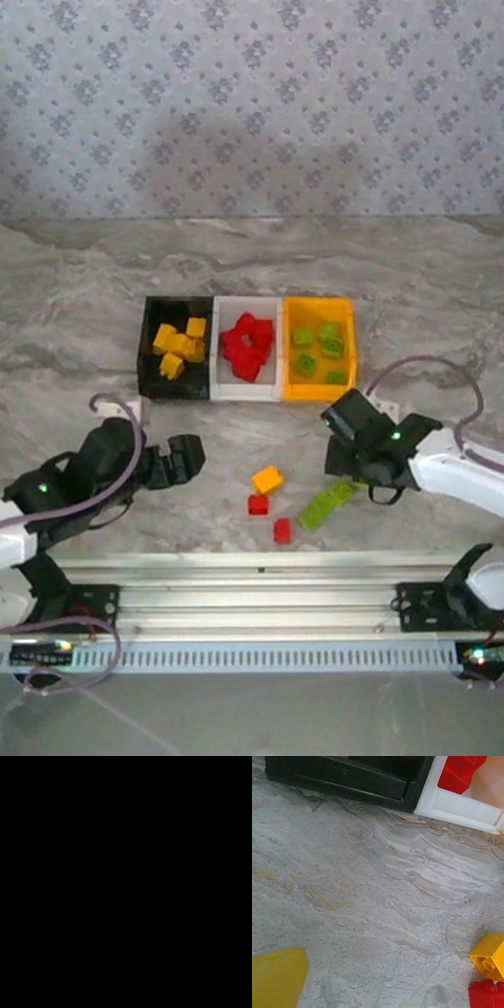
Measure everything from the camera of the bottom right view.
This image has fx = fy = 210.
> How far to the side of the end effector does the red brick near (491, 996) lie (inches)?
Looks like 3.0 in to the right.
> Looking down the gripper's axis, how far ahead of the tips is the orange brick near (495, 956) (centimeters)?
The orange brick near (495, 956) is 8.2 cm ahead.
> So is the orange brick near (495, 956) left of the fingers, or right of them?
Going by the photo, right.
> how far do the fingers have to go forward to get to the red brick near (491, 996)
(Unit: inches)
It's 2.3 in.
